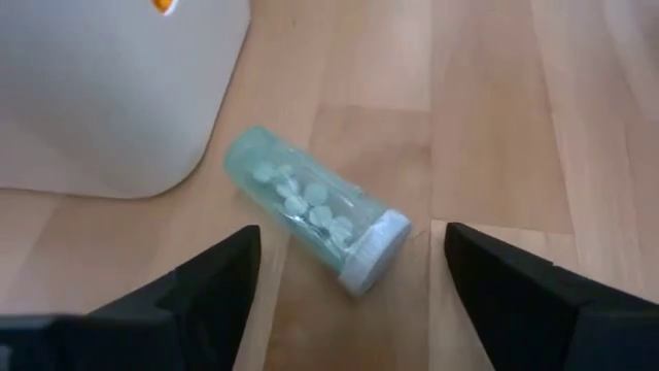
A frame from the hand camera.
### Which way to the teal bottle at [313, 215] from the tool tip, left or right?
left

